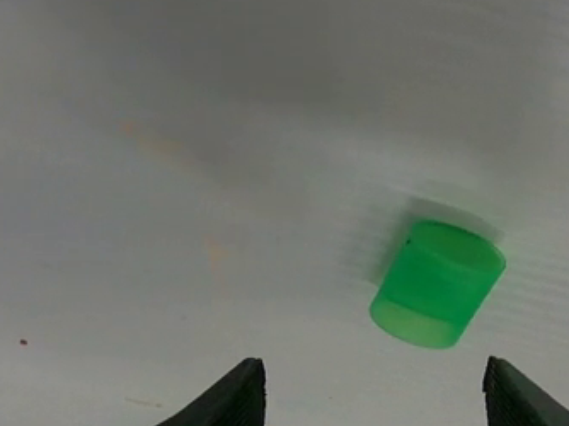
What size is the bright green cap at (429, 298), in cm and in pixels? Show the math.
Physical span ≈ 3.3 cm
Opposite edges: (407, 341), (467, 230)
Span in the image = sqrt((467 - 407)^2 + (341 - 230)^2) = 126 px
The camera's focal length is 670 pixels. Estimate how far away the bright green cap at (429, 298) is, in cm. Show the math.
Depth = focal length * physical span / span in the image = 670 * 3.3 / 126 = 17.5 cm
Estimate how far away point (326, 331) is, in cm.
20.4
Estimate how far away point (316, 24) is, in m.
0.138
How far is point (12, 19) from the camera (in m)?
0.143
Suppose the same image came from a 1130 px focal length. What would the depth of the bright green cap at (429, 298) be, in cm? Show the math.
Depth = focal length * physical span / span in the image = 1130 * 3.3 / 126 = 29.6 cm
